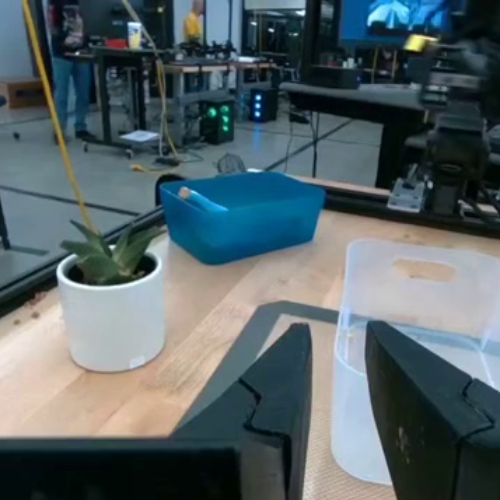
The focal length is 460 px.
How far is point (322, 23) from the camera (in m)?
1.140
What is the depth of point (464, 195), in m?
0.689
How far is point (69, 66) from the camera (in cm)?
350.1
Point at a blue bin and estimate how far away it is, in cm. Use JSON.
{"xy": [259, 191], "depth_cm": 66.1}
